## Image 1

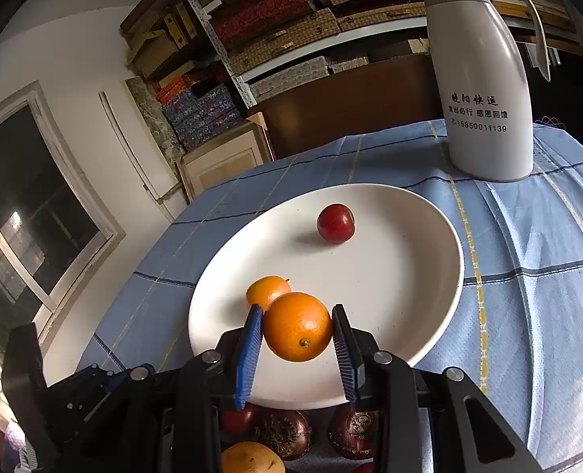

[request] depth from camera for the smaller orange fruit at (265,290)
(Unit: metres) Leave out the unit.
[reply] 0.203
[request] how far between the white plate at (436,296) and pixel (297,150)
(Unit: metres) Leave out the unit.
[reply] 1.115
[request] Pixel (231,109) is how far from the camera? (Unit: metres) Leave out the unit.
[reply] 1.213
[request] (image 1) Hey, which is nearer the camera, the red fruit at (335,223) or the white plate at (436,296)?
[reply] white plate
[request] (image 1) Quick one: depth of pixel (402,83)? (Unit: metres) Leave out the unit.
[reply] 0.810
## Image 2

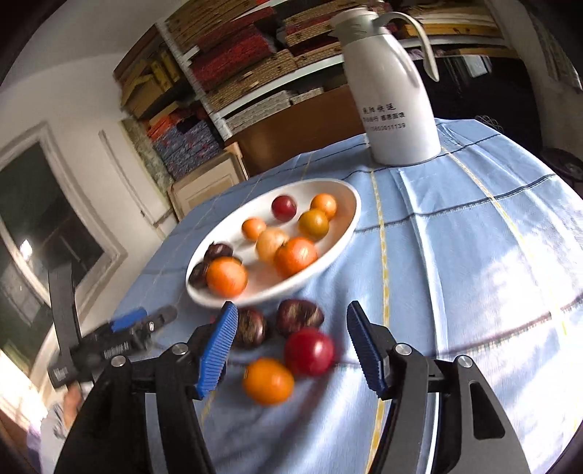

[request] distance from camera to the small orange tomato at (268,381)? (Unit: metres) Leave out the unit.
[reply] 0.138
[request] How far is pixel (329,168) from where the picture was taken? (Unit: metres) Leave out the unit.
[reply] 0.464
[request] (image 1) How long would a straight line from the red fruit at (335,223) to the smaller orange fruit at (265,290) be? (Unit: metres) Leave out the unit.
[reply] 0.096
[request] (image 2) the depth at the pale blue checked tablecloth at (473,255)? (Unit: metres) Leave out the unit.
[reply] 0.158
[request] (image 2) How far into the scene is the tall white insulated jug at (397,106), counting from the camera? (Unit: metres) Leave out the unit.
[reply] 0.273
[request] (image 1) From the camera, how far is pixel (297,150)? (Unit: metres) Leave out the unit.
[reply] 1.156
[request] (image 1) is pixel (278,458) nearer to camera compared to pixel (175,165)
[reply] Yep
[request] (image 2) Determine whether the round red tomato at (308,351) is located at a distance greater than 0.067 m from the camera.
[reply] Yep
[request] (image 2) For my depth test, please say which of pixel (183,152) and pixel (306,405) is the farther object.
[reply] pixel (183,152)
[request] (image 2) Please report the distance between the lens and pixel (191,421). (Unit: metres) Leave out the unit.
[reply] 0.044
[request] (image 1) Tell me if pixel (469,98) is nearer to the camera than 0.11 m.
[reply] Nope
